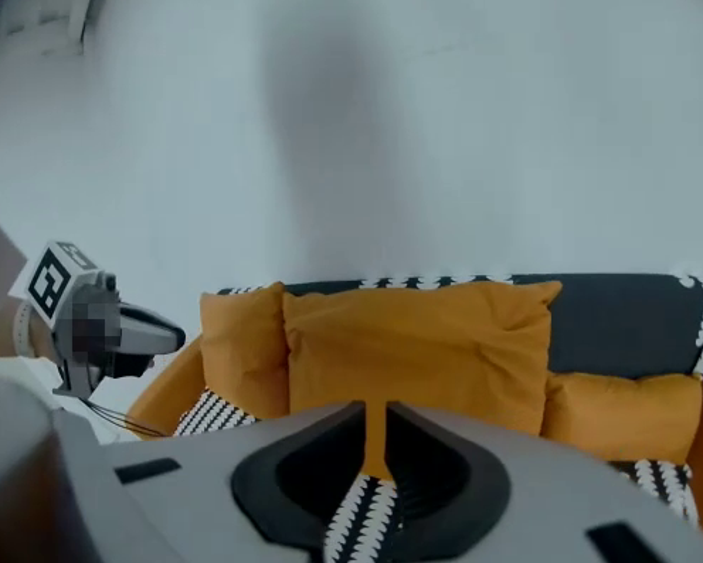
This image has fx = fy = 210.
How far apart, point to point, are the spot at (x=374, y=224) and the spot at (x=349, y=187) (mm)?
Best guess: 88 mm.

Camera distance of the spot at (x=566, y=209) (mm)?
I'd estimate 236 mm.

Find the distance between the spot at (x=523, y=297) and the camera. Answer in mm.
The depth is 237 mm.

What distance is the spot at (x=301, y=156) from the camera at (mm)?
It's roughly 416 mm from the lens.

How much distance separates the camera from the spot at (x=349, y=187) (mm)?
Roughly 407 mm.

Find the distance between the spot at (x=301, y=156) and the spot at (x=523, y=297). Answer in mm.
I'd say 473 mm.

